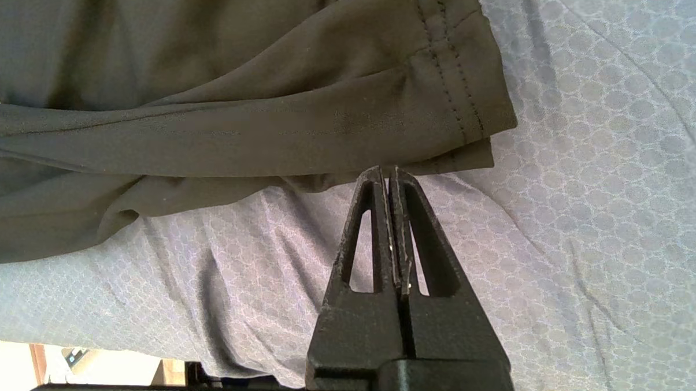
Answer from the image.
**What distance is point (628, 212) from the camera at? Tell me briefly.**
Point (628, 212) lies at roughly 13.8 centimetres from the camera.

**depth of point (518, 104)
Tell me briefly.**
The range from the camera to point (518, 104) is 13.7 centimetres.

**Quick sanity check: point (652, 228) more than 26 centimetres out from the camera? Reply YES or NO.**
NO.

